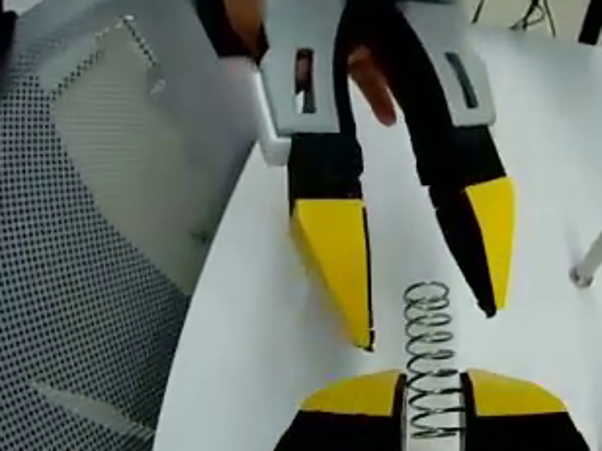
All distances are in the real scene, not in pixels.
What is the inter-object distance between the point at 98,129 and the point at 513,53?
44.4cm

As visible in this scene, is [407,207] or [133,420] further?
[407,207]

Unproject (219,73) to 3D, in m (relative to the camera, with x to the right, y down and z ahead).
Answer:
(-0.069, -0.116, 0.310)

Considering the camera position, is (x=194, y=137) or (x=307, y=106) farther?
(x=194, y=137)

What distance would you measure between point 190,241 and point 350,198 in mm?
173

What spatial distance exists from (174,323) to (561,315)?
0.775ft

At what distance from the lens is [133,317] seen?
0.23 meters

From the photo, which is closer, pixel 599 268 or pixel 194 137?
pixel 599 268

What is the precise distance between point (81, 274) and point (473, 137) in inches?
8.01

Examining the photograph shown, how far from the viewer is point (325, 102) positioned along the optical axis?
132mm

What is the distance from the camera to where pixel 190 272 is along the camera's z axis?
0.27 meters

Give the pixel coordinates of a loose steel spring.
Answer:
(427,321)

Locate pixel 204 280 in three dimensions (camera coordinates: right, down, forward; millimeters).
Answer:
(-60, 33, 247)

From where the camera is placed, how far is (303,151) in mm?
129

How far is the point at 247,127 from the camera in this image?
1.098 ft

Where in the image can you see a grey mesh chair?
[34, 299]

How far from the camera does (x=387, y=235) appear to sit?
258 mm

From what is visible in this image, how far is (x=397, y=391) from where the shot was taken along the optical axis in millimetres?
96

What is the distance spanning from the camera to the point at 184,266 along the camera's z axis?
0.27 m
